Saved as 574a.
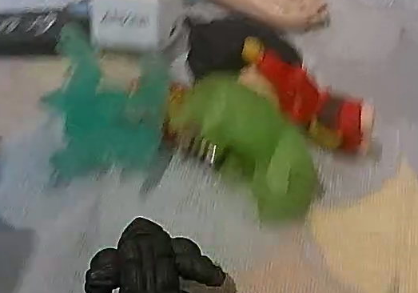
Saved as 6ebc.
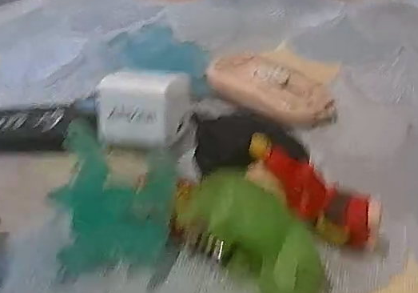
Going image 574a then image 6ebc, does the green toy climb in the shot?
No

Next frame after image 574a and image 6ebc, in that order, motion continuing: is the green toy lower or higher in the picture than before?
Lower

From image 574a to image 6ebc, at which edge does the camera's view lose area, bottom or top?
Bottom

